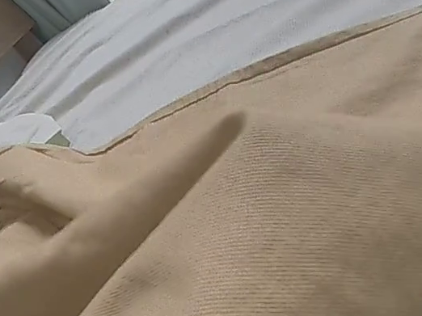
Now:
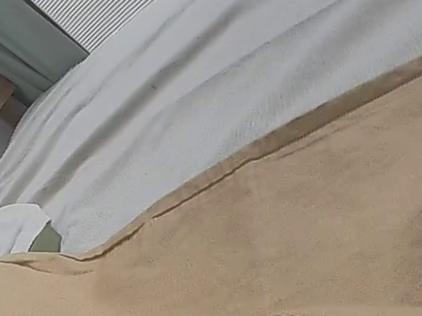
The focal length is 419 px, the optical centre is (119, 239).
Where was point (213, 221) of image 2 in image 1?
[196, 123]
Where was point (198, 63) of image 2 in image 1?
[206, 16]
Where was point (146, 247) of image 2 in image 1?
[142, 142]
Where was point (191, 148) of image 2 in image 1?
[188, 76]
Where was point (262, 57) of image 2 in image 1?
[257, 16]
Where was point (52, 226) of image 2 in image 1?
[62, 134]
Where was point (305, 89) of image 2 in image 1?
[282, 40]
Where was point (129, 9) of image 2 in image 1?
out of view
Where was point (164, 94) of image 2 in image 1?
[174, 37]
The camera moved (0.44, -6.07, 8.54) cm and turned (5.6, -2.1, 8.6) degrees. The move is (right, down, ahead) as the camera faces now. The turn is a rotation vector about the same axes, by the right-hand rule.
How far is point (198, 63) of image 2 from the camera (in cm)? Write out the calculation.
Same point in image 1: (206, 16)
Lens distortion: too large to triangulate
Estimated depth: about 42.3 cm
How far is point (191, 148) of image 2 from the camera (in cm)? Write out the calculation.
Same point in image 1: (188, 76)
Lens distortion: too large to triangulate
Estimated depth: about 33.4 cm
